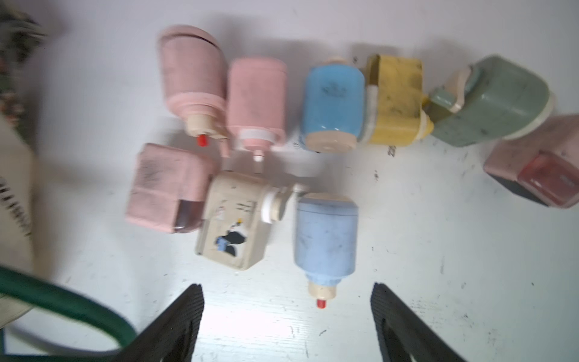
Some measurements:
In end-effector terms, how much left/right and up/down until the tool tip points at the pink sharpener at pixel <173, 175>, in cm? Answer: left by 11.2 cm / up by 0.3 cm
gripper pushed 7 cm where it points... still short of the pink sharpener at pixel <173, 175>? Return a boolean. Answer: true
